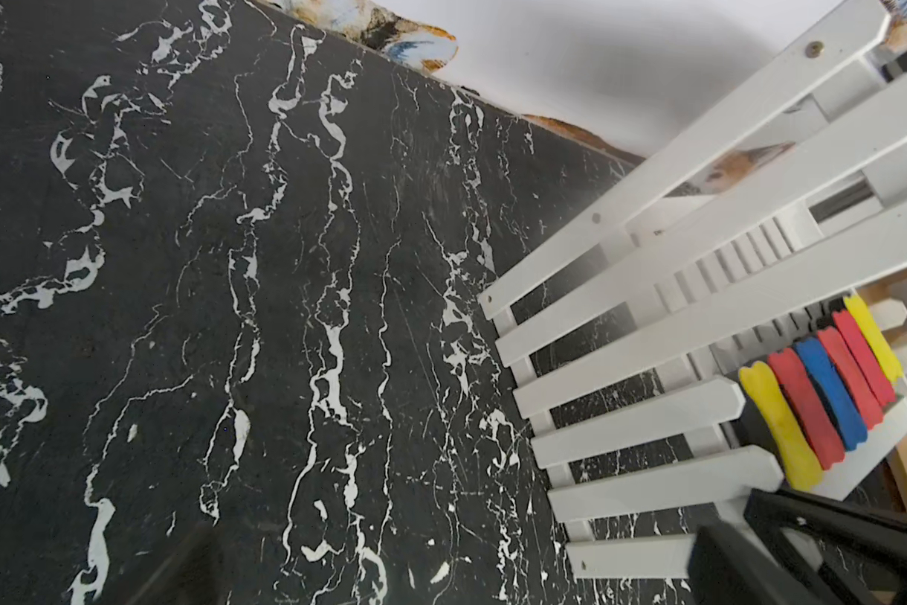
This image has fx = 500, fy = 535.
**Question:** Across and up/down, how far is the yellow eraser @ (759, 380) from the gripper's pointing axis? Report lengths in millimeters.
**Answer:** 186 millimeters right / 110 millimeters down

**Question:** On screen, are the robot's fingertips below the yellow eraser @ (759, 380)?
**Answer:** yes

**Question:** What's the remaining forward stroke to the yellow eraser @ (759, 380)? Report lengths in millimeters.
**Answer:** 183 millimeters

